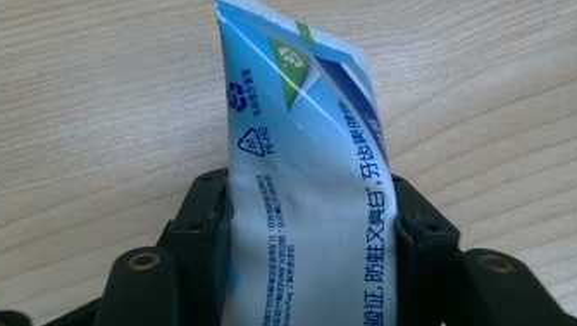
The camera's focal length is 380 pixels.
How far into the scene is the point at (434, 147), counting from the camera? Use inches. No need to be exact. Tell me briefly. The camera is separated from the point at (434, 147) by 5 inches.
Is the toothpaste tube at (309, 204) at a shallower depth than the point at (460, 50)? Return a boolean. true
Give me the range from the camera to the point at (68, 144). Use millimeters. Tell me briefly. The range from the camera to the point at (68, 144) is 113 millimeters.
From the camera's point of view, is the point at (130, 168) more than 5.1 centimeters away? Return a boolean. true
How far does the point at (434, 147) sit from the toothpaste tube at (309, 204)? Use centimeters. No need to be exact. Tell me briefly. Straight-line distance, the toothpaste tube at (309, 204) to the point at (434, 147): 6 centimeters.
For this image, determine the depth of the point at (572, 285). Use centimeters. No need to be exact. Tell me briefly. Seen from the camera, the point at (572, 285) lies at a depth of 11 centimeters.
